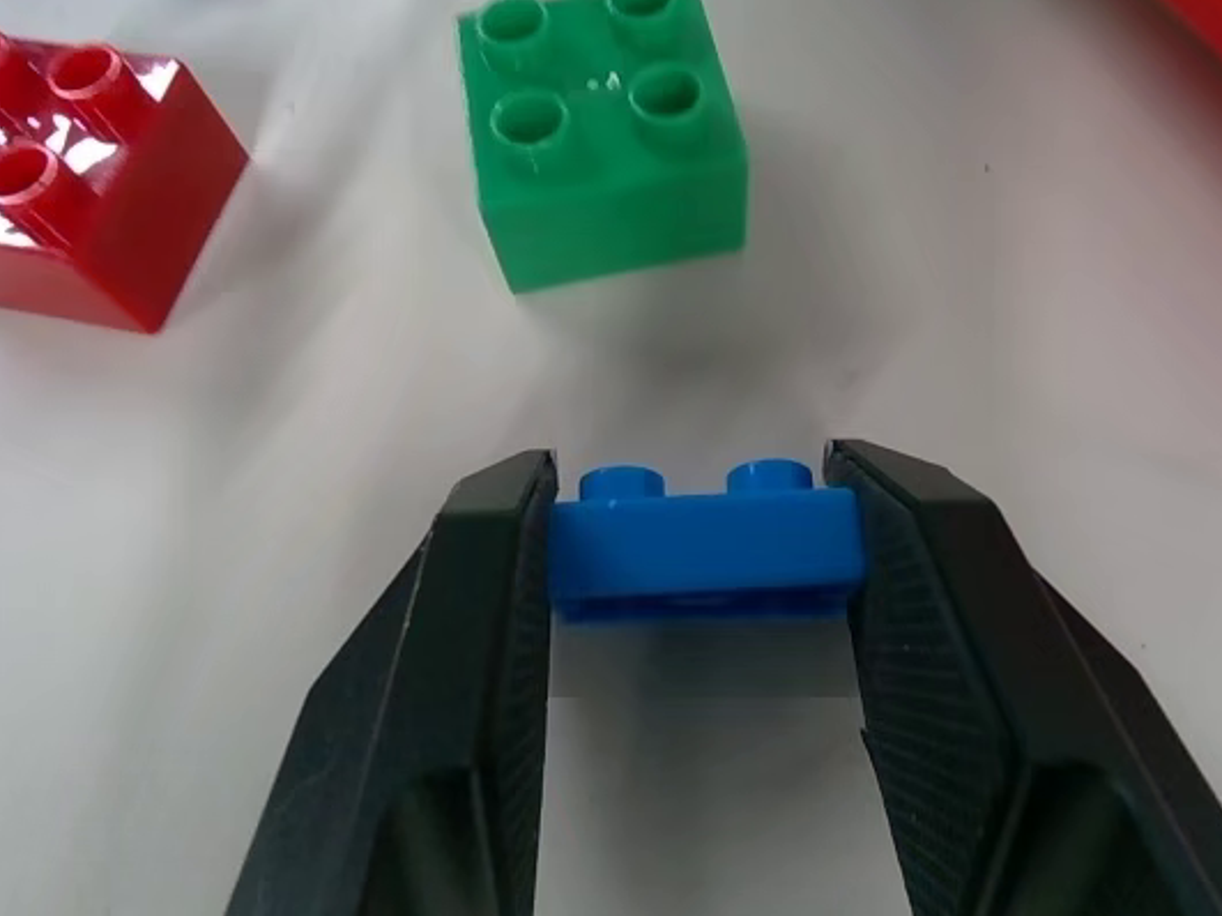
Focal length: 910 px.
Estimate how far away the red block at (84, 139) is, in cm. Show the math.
Physical size ≈ 3.6 cm
Opposite edges: (53, 313), (101, 46)
Size in pixels = √((101 − 53)² + (313 − 46)²) = 271 px
Depth = focal length × physical size ÷ size in pixels = 910 × 3.6 ÷ 271 = 12.1 cm
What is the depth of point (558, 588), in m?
0.087
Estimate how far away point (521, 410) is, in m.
0.119
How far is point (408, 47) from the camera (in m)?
0.149
